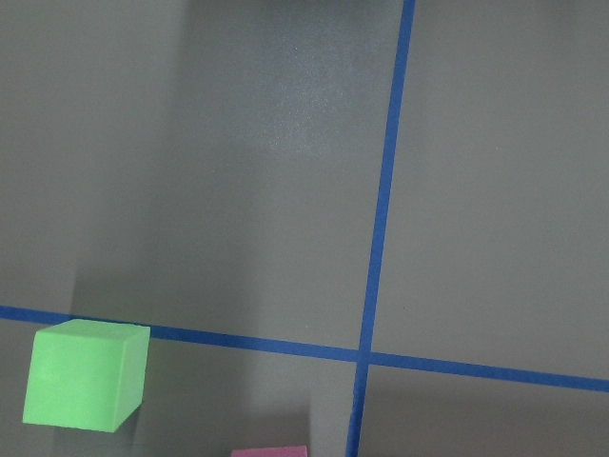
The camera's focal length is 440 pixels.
**what is distance of the block at (88, 367) to the camera
(in centimeters) A rough figure will do. Number only.**
29

**Check whether the width of the block at (88, 367) is under 4 cm. Yes or no?**
no

